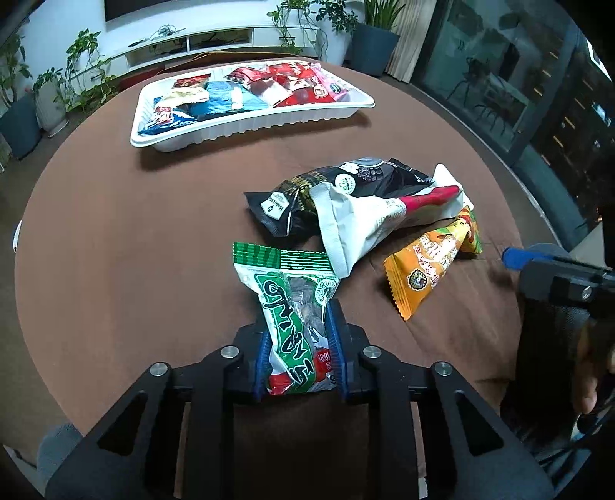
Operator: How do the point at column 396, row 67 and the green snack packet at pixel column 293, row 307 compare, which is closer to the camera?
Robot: green snack packet at pixel column 293, row 307
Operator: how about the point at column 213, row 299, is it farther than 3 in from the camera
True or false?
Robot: True.
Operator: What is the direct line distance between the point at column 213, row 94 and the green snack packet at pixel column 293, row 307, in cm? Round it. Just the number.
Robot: 26
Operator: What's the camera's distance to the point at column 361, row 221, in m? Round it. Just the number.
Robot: 0.13
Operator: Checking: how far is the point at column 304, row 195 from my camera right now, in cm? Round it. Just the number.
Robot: 16
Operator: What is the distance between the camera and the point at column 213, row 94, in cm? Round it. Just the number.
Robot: 23
